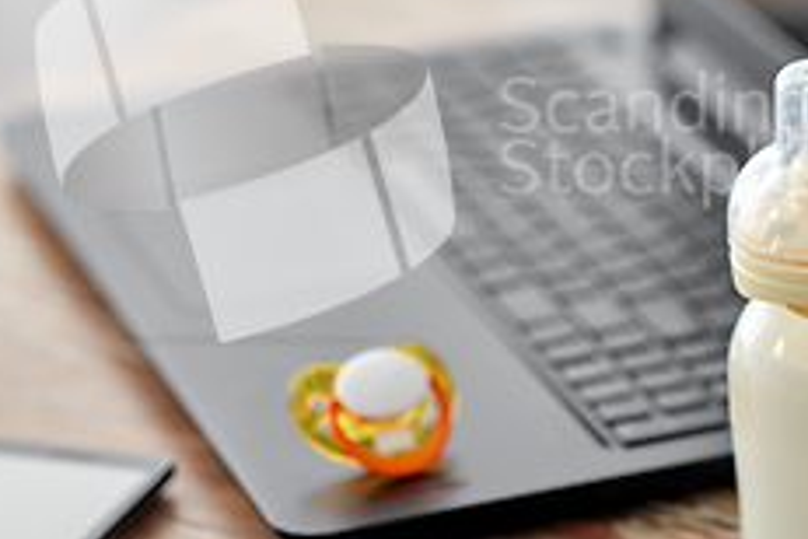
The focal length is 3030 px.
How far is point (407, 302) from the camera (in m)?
1.021
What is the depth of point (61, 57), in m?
1.019
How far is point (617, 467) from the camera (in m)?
0.908
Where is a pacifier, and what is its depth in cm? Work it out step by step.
Pixel: (376, 411)
Edge pixels: (292, 411), (452, 411)
Apparent span = 452 - 292 = 160 px
Real span ≈ 4.8 cm
Depth = focal length × real span / apparent span = 3030 × 4.8 / 160 = 90.9 cm
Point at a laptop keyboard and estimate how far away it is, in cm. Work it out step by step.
Pixel: (589, 250)
Edge pixels: (477, 50), (694, 432)
Apparent span = √((694 - 477)² + (432 - 50)²) = 439 px
Real span ≈ 14.9 cm
Depth = focal length × real span / apparent span = 3030 × 14.9 / 439 = 102.8 cm
